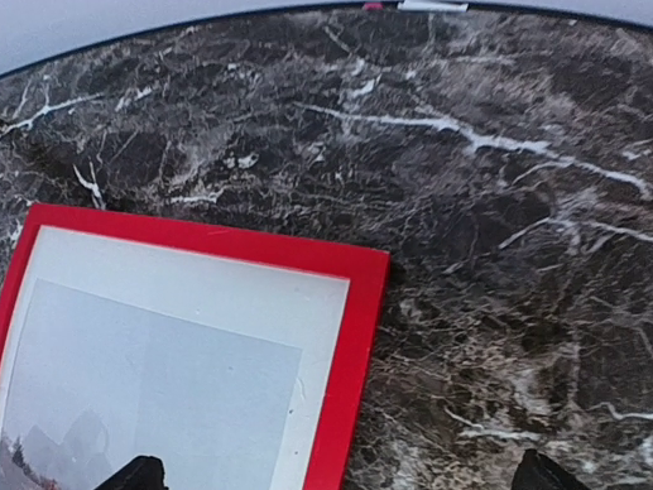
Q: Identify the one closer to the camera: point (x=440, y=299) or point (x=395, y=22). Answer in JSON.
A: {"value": "point (x=440, y=299)"}
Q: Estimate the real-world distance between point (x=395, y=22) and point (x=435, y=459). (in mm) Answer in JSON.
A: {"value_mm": 343}
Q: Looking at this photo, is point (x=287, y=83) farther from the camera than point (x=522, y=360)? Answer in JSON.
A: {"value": true}
